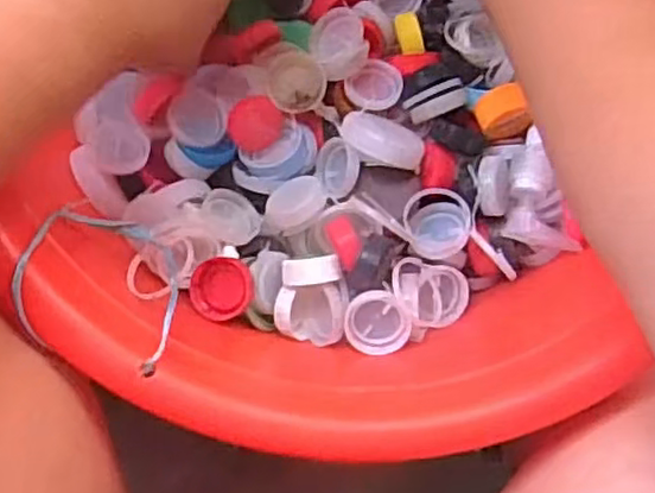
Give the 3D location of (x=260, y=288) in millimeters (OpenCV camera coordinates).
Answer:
(-33, 20, 386)

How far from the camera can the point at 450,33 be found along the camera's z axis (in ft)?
1.360

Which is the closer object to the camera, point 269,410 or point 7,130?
point 7,130

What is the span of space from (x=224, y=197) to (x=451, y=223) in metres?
0.120

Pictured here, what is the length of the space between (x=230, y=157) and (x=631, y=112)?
0.220m

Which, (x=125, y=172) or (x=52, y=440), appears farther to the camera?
(x=125, y=172)

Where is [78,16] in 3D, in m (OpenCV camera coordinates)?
(-0.090, -0.083, 0.273)

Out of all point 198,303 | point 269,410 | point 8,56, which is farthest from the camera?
point 198,303

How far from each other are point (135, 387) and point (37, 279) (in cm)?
5.8

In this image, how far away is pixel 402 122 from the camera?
427 millimetres

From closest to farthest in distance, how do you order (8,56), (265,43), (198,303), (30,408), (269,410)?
(8,56)
(30,408)
(269,410)
(198,303)
(265,43)

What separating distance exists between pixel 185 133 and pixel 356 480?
40.8 centimetres

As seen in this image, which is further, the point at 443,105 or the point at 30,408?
the point at 443,105

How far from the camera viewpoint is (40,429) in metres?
0.292

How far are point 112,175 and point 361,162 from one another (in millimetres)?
130

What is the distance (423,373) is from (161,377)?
13.3cm

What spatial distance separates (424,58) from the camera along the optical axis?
16.89 inches

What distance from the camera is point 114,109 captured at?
15.99 inches

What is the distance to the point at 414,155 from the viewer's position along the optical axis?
16.01 inches

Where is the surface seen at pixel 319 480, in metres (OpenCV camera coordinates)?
(-0.007, 0.207, 0.707)

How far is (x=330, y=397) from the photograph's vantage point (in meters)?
0.344

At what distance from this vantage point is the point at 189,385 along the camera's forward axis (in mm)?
326

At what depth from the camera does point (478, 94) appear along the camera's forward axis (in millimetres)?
413
